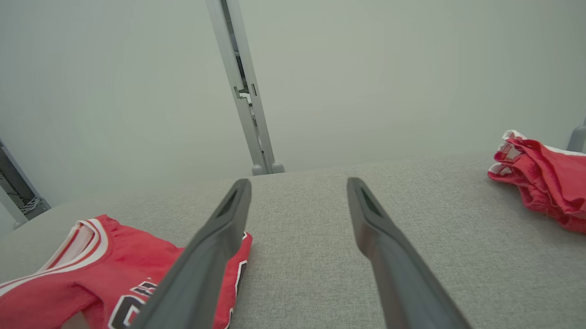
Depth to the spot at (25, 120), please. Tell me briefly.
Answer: 81.2 cm from the camera.
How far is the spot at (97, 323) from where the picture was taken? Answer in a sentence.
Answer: It's 17.8 cm away.
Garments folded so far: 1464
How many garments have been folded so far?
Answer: 1464 garments have been folded so far.
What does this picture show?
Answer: A two-fingered gripper reaches over a grey surface with a red and white garment at the lower left and more folded red fabric at the right, in front of a plain pale wall or panel.
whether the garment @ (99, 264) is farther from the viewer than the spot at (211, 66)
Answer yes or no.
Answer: no
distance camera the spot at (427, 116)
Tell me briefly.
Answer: Somewhere near 71.0 cm.
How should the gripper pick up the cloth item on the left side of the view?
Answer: Pinch a fold or edge of the fabric gently between the fingers and lift it slowly.
